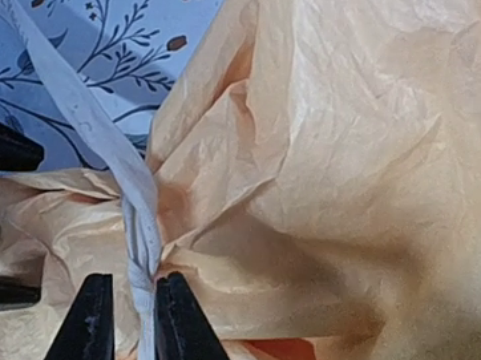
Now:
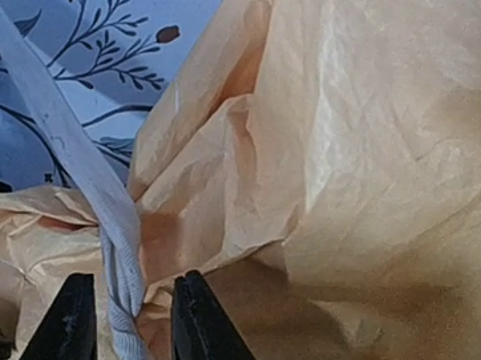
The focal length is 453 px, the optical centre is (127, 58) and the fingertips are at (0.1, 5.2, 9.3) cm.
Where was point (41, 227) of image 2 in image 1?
[70, 201]
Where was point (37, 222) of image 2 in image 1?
[67, 198]
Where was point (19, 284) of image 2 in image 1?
[46, 253]
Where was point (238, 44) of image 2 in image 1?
[236, 39]
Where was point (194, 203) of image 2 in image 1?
[203, 172]
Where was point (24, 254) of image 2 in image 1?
[53, 225]
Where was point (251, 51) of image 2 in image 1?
[248, 45]
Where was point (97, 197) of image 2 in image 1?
[119, 167]
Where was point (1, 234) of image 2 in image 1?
[34, 208]
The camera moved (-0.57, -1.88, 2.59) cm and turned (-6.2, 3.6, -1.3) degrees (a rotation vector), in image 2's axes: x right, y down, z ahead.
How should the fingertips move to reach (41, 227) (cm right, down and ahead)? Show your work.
Match in image 1: (70, 201)
Lens distortion: significant, but it mostly cancels in the depth
With the camera's turn undone = (70, 201) rotated by (6.2, -3.6, 1.3) degrees = (40, 148)
Shift in y = 148 - 227 = -79 px
Pixels from centre = 148 - 58 = 90 px
Depth = (focal length * move down - pixels from centre * move ahead) / shift = (453 * (-1.88) - 90 * 2.59) / (-79) = (-851.64 - 233.1) / (-79) = -1084.74 / (-79) = 13.7 cm
Right of the camera ~ -2.7 cm
Down from the camera ~ 5.4 cm
Offset = (right, down, depth) - fingertips = (-2.7, 5.4, 13.7) - (0.1, 5.2, 9.3) = (-2.8, 0.2, 4.4) cm
Between the fingers? no
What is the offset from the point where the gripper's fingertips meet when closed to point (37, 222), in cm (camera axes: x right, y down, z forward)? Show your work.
Match in image 1: (67, 198)
Lens distortion: significant, but it mostly cancels in the depth
With the camera's turn undone = (67, 198) rotated by (6.2, -3.6, 1.3) degrees = (37, 145)
Shift in y = 145 - 222 = -77 px
Pixels from centre = 145 - 58 = 87 px
Depth = (focal length * move down - pixels from centre * move ahead) / shift = (453 * (-1.88) - 87 * 2.59) / (-77) = (-851.64 - 225.33) / (-77) = -1076.97 / (-77) = 14.0 cm
Right of the camera ~ -2.9 cm
Down from the camera ~ 5.4 cm
Offset = (right, down, depth) - fingertips = (-2.9, 5.4, 14.0) - (0.1, 5.2, 9.3) = (-3.0, 0.2, 4.7) cm
Between the fingers? no
